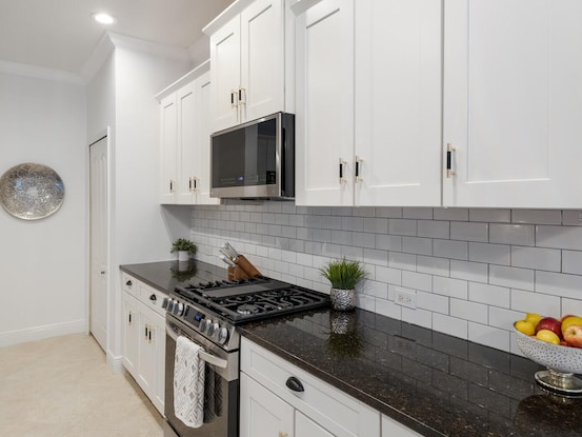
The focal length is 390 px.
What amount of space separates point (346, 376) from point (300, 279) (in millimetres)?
1186

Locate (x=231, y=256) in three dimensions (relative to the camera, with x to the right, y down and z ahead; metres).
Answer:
(-0.42, 0.26, 2.67)

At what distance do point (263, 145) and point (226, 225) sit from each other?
1364mm

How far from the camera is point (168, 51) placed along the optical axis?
362 centimetres

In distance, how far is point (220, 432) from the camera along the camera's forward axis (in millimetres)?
1755

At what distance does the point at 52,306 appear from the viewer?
4294 millimetres

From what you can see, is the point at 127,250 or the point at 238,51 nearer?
the point at 238,51

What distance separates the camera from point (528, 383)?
3.96 ft

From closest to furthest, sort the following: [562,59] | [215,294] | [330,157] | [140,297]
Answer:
1. [562,59]
2. [330,157]
3. [215,294]
4. [140,297]

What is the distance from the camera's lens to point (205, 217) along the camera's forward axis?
3535mm

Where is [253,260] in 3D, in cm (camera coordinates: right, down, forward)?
(-28, 31, 287)

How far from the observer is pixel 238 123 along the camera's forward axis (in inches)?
88.9

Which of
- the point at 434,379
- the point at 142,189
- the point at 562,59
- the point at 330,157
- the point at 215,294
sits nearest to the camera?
the point at 562,59

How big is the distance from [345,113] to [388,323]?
0.95m

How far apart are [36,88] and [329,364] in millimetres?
4481

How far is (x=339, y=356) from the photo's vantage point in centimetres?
139

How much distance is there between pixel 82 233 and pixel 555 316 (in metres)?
4.55

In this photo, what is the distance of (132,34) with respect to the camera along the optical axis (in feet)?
10.9

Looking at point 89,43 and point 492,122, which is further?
point 89,43

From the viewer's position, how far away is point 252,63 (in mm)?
2127

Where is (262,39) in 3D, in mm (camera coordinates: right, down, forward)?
(-151, -945, 2042)

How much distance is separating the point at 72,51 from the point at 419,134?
3669mm
